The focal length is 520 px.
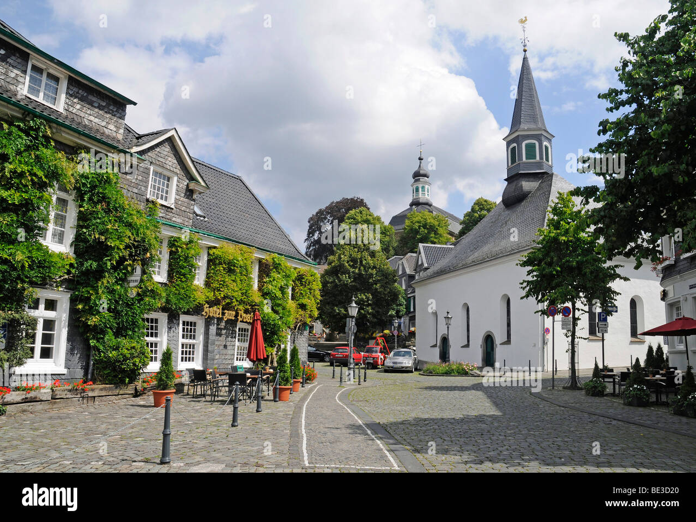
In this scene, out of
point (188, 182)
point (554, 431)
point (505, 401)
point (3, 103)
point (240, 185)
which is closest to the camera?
point (554, 431)

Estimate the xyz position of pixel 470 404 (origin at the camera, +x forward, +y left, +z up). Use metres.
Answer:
(15.38, -3.65, -4.28)

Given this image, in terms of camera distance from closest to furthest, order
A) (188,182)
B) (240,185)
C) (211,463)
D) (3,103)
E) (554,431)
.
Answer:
1. (211,463)
2. (554,431)
3. (3,103)
4. (188,182)
5. (240,185)

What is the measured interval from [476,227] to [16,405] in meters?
37.7

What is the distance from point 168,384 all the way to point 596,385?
45.4 feet

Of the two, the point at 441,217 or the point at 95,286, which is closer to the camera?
the point at 95,286

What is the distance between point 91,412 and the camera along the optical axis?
41.9 ft

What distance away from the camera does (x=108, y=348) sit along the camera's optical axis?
15410mm

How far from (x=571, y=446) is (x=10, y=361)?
12.9 metres

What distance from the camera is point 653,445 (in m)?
9.03

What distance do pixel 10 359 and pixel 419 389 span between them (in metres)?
14.0

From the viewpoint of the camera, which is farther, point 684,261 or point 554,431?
point 684,261

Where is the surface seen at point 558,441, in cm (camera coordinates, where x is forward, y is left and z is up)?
(930, -381, -326)

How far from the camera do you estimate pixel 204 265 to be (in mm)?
20716

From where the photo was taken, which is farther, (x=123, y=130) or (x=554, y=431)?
(x=123, y=130)

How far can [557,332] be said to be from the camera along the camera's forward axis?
29598mm

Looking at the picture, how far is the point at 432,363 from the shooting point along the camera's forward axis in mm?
35566

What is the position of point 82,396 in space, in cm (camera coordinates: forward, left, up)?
(1382, 708, -363)

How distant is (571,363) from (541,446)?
1201 cm

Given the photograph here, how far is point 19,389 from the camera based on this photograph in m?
12.7

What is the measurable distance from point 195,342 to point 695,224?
16.9 metres

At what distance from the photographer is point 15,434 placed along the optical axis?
954 centimetres

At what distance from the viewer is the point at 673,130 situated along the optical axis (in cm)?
933
